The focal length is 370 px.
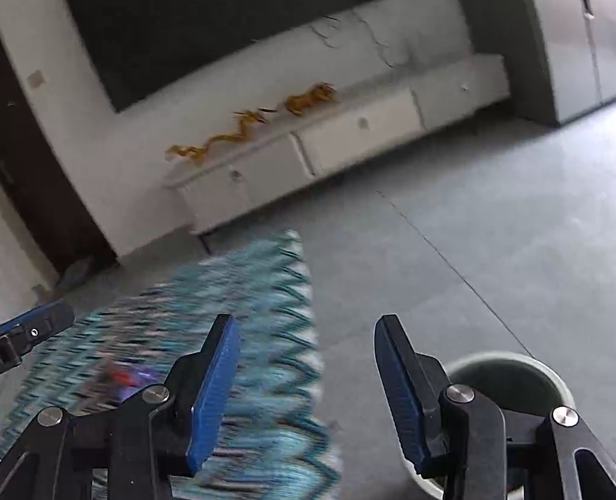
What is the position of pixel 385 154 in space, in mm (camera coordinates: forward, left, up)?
(1964, -428, 528)

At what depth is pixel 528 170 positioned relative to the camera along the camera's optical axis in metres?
1.317

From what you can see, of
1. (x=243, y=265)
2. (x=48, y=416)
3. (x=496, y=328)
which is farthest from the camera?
(x=496, y=328)

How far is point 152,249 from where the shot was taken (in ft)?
6.654

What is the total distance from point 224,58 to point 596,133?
1.870 meters

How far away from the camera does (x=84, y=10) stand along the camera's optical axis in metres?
1.278

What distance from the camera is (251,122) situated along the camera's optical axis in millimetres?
1721

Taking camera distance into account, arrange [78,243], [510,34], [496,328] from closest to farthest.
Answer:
[496,328]
[510,34]
[78,243]

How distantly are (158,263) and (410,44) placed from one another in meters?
1.855

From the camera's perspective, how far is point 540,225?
104.6cm

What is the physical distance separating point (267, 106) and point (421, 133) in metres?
0.783

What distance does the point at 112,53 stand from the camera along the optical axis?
1428mm

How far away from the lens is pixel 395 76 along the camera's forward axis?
5.493ft

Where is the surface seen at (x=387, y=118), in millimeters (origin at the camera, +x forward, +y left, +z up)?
(1636, -377, 617)

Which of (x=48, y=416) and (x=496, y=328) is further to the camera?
(x=496, y=328)

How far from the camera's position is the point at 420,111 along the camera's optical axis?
1.641 m

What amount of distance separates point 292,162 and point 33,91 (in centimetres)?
152.8

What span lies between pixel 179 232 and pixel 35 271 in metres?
1.584

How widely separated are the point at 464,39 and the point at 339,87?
32.97 inches

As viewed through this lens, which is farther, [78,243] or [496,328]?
[78,243]

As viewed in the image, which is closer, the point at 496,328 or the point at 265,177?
the point at 496,328

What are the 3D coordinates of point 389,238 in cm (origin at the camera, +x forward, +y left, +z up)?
(133.4, -29.9, 4.1)

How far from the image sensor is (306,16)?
5.068 feet
